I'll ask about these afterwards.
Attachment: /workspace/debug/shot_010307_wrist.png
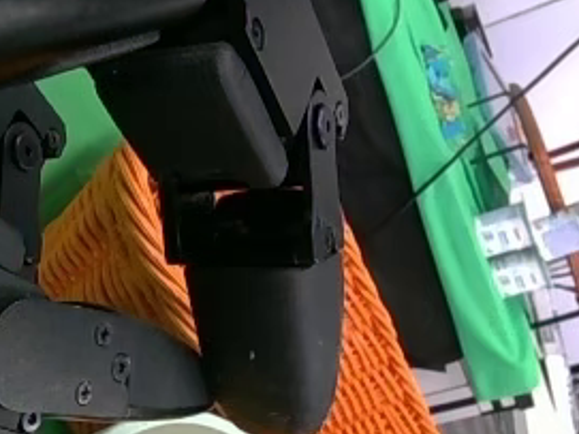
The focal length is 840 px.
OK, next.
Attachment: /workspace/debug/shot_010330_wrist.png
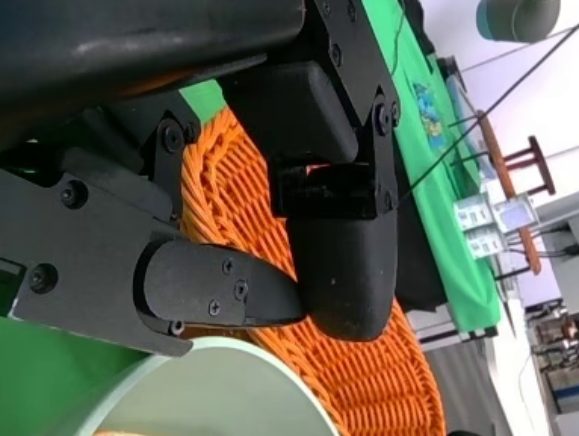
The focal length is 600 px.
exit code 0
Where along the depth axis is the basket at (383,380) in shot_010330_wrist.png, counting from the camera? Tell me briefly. The camera is 0.451 meters from the basket at (383,380) in shot_010330_wrist.png.
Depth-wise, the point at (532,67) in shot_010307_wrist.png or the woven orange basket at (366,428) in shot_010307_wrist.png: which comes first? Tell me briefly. It looks like the woven orange basket at (366,428) in shot_010307_wrist.png is nearer.
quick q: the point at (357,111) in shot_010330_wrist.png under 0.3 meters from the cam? Yes
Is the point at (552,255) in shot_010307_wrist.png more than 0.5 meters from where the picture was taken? Yes
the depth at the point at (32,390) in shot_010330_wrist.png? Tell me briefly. Roughly 0.240 meters from the viewpoint.
